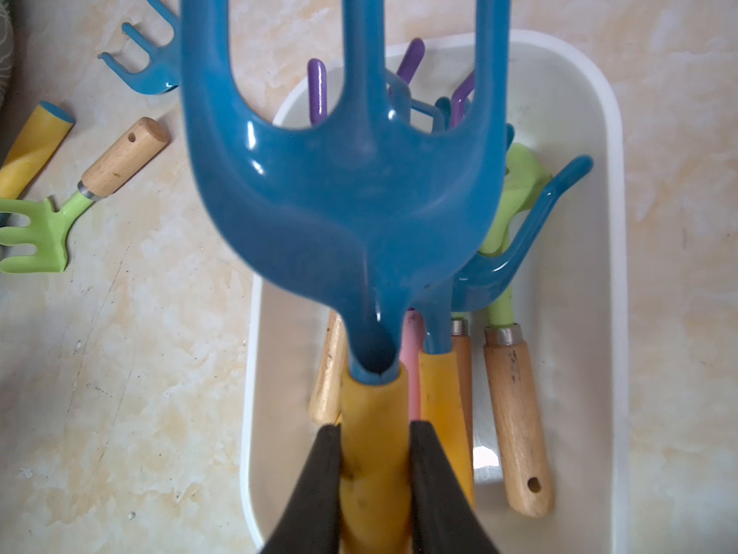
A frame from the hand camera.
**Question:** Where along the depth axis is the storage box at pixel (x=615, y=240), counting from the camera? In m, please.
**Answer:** Approximately 0.123 meters.

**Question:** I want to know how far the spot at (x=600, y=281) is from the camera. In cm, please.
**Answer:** It's about 13.0 centimeters away.

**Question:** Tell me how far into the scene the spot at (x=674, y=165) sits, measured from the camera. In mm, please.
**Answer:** Depth: 176 millimeters.

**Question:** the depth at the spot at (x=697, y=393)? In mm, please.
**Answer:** The depth is 164 millimeters.

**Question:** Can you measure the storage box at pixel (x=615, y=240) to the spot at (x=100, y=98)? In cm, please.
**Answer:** 43.8 centimeters or so.

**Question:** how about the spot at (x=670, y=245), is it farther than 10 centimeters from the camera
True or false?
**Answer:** true

